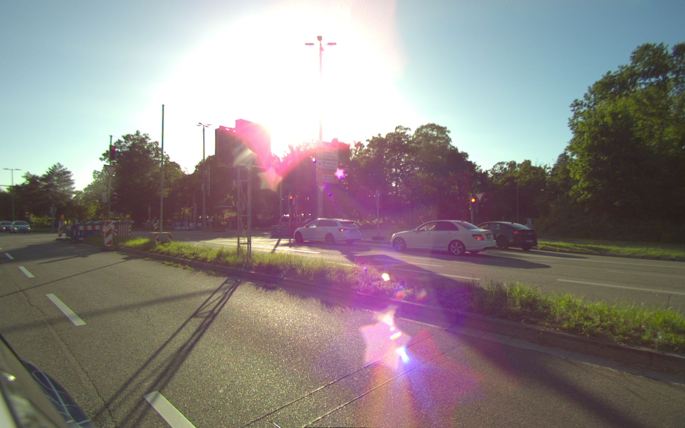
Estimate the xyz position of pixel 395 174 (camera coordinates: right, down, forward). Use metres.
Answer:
(10.98, -7.09, 67.15)

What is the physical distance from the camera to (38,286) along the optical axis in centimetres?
791

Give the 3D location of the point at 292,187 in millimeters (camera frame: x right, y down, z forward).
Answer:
(-7961, -4310, 63464)

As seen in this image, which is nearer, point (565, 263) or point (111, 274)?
point (111, 274)

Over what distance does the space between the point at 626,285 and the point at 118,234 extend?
21.2 m

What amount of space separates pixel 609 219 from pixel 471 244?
15516mm

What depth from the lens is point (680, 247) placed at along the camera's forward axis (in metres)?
17.9

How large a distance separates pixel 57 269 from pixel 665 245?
26713 millimetres

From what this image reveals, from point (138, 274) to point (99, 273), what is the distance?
3.80ft

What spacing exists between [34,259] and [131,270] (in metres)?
6.42

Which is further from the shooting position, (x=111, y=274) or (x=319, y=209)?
(x=319, y=209)

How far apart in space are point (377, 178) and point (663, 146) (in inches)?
1959

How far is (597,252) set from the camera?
16786mm

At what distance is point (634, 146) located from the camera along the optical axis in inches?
890

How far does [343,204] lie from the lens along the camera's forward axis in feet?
232

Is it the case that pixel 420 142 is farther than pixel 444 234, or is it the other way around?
pixel 420 142

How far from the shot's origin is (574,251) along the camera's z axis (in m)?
17.7

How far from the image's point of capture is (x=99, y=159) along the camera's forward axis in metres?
64.9

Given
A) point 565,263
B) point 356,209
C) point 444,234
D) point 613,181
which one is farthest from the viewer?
point 356,209

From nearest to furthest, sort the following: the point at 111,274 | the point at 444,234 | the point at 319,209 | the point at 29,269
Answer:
the point at 111,274 < the point at 29,269 < the point at 444,234 < the point at 319,209

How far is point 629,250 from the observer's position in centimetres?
1630

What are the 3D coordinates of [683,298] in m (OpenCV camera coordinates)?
(6.17, 1.49, 6.34)

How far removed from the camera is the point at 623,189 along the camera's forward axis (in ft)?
74.3
